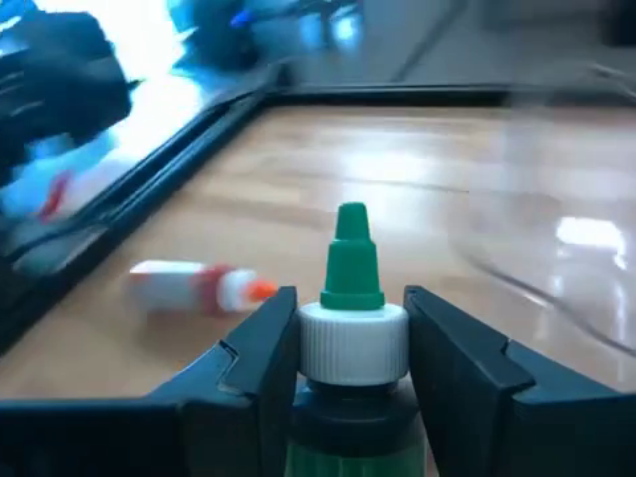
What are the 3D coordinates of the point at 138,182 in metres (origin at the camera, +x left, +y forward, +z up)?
(0.197, 0.473, 0.062)

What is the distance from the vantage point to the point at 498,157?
37.0cm

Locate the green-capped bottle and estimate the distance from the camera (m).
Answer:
(351, 318), 0.090 m

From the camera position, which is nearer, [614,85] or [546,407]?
[546,407]

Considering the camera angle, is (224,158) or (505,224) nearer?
(505,224)

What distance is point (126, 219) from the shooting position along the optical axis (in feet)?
1.420

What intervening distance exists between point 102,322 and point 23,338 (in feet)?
0.251

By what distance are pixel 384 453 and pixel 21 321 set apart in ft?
1.244

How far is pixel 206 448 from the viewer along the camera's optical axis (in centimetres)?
4.0

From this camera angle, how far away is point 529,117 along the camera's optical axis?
0.400 metres

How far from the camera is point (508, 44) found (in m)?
0.524

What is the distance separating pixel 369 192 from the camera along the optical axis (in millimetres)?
381

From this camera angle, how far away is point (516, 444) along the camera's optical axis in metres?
0.059

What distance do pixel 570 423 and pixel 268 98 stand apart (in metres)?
0.576

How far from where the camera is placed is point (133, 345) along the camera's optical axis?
12.58 inches

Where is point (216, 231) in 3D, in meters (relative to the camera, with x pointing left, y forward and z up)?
(0.094, 0.401, 0.007)

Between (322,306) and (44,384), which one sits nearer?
(322,306)

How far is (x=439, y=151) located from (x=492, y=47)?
23.2cm
